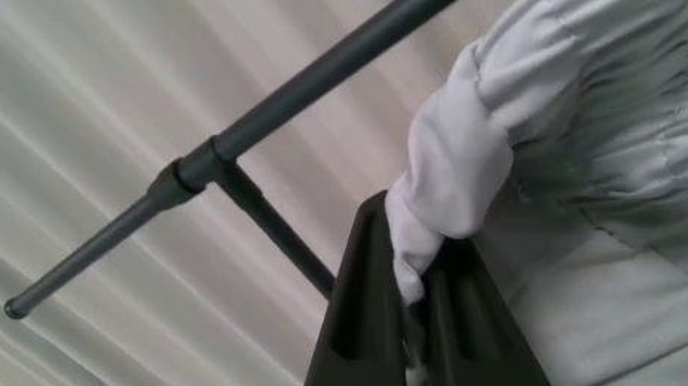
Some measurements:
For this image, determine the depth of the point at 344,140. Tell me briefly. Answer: Approximately 1.06 metres.
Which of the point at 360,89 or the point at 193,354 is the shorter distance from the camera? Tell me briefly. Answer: The closer one is the point at 360,89.
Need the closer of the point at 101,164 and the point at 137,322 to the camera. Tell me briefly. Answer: Should be the point at 101,164.
